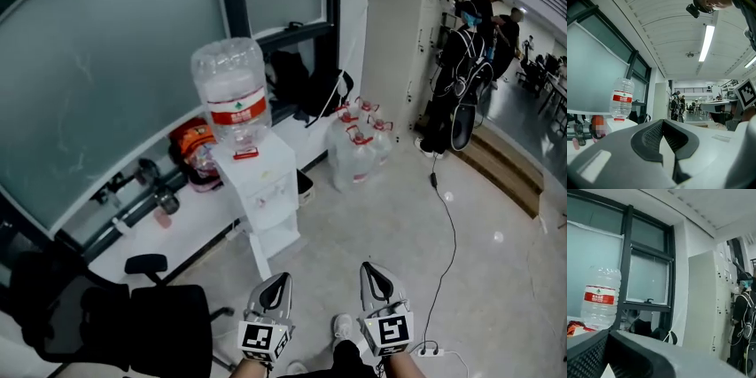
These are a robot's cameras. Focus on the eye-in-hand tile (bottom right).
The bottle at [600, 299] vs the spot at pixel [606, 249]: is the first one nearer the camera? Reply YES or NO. YES
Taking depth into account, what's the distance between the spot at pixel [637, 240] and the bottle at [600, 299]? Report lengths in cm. That's roughly 135.0 cm.
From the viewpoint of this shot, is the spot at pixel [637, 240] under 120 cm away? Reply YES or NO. NO
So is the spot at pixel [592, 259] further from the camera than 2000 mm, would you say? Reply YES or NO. NO
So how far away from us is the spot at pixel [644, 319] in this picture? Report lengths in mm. Roughly 1767 mm from the viewpoint.
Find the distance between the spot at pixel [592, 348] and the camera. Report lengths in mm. That's 69 mm.
